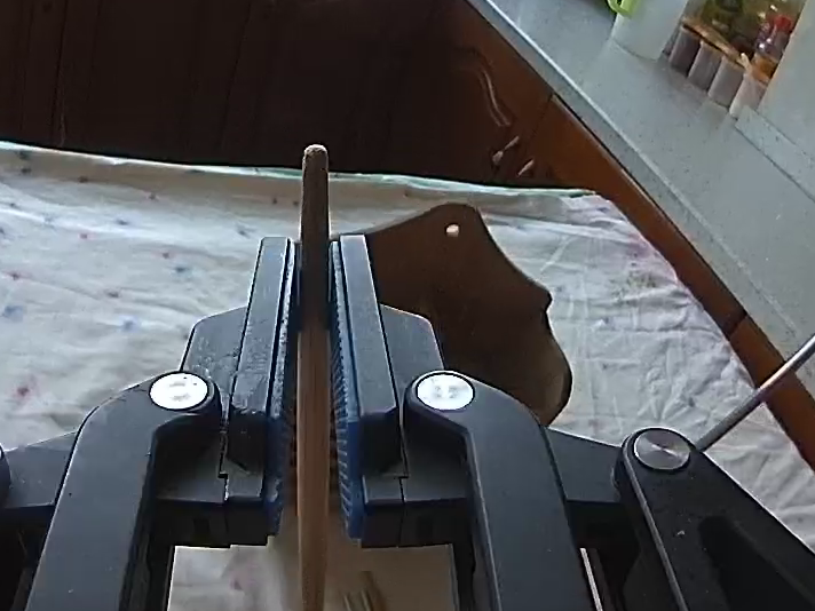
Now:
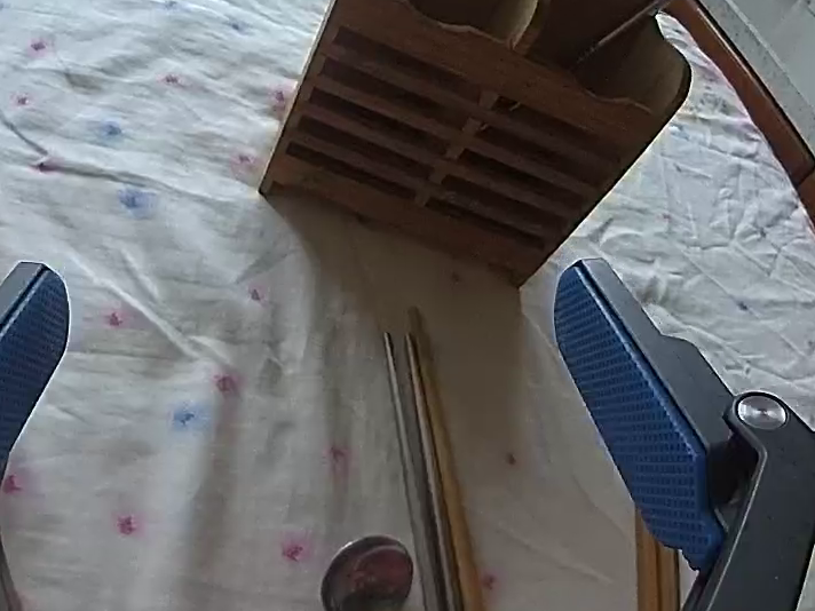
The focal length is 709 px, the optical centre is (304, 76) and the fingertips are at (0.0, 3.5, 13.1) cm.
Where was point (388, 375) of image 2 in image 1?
out of view
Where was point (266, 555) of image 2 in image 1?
out of view
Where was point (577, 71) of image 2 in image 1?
[491, 368]
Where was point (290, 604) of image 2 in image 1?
out of view
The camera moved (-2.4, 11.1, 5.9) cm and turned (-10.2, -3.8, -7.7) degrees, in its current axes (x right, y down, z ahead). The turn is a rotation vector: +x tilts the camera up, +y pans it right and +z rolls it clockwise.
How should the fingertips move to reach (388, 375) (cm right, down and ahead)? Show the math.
Same point in image 1: out of view, so can't triangulate
Depth ≈ 26.7 cm
Right of the camera ≈ 3.4 cm
Down from the camera ≈ 12.1 cm
Offset = (right, down, depth) - fingertips = (3.4, 12.1, 26.7) - (0.0, 3.5, 13.1) = (3.4, 8.6, 13.6) cm
If I closed now, would that point be between the fingertips? no
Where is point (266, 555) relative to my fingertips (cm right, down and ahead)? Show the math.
Same point in image 1: out of view, so can't triangulate
Depth ≈ 19.3 cm
Right of the camera ≈ -1.2 cm
Down from the camera ≈ 15.7 cm
Offset = (right, down, depth) - fingertips = (-1.2, 15.7, 19.3) - (0.0, 3.5, 13.1) = (-1.2, 12.2, 6.2) cm
If I closed now, would that point be between the fingertips? no
